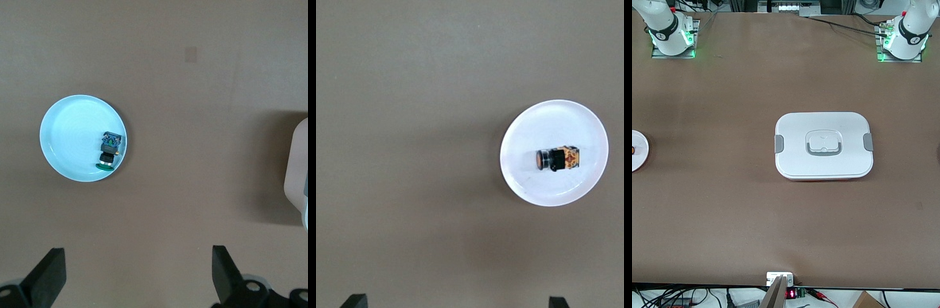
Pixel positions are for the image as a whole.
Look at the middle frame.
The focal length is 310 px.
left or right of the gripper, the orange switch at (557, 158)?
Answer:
Right.
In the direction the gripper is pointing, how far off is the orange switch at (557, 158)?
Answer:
35.9 centimeters.
